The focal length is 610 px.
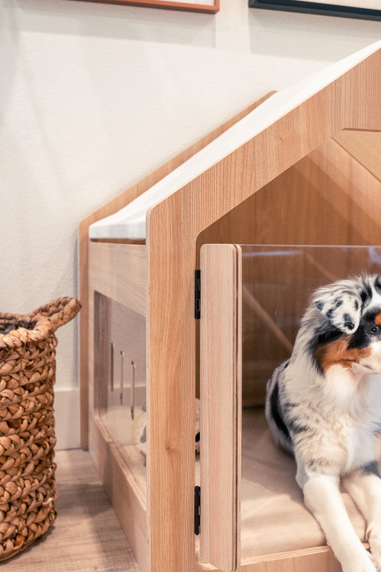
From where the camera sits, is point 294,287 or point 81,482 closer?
point 294,287

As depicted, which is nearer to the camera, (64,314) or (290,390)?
(290,390)

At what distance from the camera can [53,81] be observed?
1271 millimetres

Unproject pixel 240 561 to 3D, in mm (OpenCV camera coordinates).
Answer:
(56, 308, 689)

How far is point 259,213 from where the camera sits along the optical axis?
3.81ft

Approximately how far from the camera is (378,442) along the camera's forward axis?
0.57 metres

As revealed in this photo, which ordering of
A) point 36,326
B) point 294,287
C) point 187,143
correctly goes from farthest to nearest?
1. point 187,143
2. point 36,326
3. point 294,287

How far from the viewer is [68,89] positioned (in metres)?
1.28

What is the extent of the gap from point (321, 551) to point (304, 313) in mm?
245

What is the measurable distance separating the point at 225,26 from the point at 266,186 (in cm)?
45

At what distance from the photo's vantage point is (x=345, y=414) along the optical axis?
60 centimetres

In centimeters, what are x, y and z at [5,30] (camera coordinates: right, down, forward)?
(-38, -52, 124)

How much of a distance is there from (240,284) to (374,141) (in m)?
0.36

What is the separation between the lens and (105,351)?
111cm

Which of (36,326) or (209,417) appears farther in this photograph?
(36,326)

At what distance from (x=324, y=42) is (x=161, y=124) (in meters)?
0.45

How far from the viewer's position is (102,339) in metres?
1.14

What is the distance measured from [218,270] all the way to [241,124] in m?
0.65

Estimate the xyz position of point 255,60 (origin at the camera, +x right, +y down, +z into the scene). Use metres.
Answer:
(0.15, -0.52, 1.39)

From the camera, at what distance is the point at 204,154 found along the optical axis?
108 centimetres

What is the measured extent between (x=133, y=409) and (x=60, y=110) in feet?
2.31

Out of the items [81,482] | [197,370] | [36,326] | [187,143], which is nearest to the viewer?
[197,370]

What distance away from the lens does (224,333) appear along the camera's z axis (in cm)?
68
